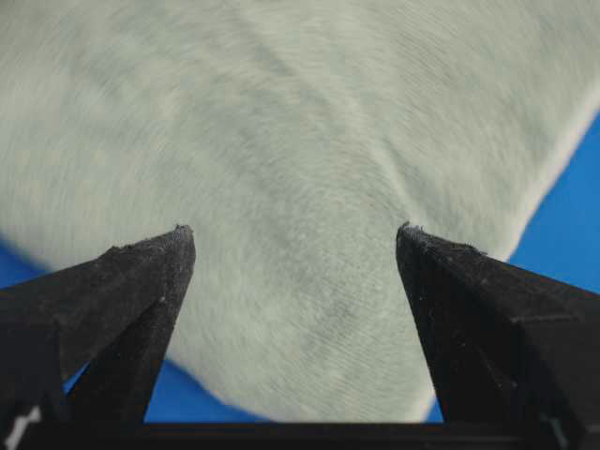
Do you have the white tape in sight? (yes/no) No
Point x=22, y=398 — depth, in mm? 90
Where in the image can you see the towel? If something is missing from the image, reply "None". x=300, y=122
Assess if point x=566, y=211 is at a larger distance from the camera than point x=151, y=389. (yes/no) Yes
